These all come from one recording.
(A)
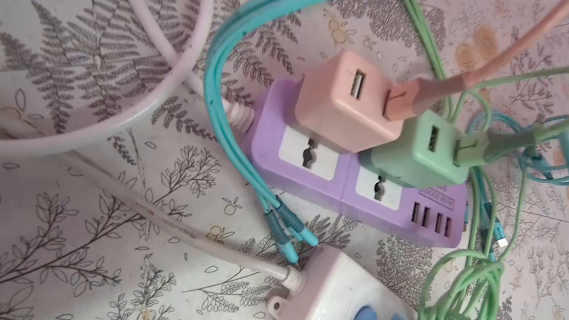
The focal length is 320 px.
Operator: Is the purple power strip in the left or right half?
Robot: right
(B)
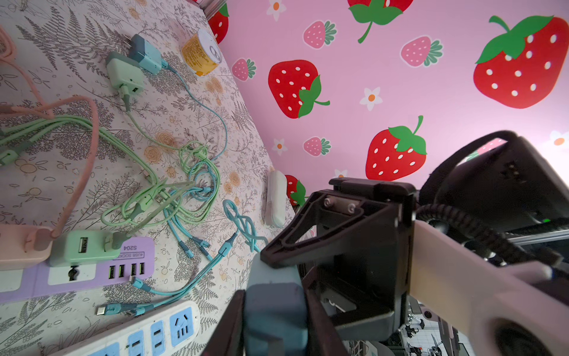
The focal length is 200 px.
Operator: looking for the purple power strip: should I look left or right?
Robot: left
